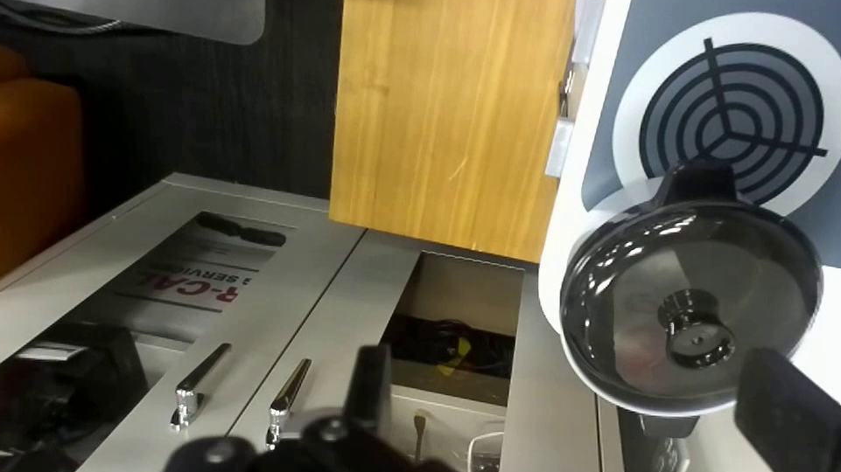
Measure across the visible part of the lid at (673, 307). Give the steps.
Physical span ≈ 12.2 cm
Endpoints: (587, 381), (780, 217)
Span in pixels = √((780 - 587)² + (381 - 217)²) = 253 px
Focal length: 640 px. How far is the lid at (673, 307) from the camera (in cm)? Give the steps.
Distance from the camera = focal length · physical span / span in pixels = 640 · 12.2 / 253 = 30.9 cm
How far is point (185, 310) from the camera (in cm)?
110.4
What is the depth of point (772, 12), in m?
0.307
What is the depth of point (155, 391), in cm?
76.7
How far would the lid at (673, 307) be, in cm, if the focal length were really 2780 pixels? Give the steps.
Distance from the camera = focal length · physical span / span in pixels = 2780 · 12.2 / 253 = 134.1 cm
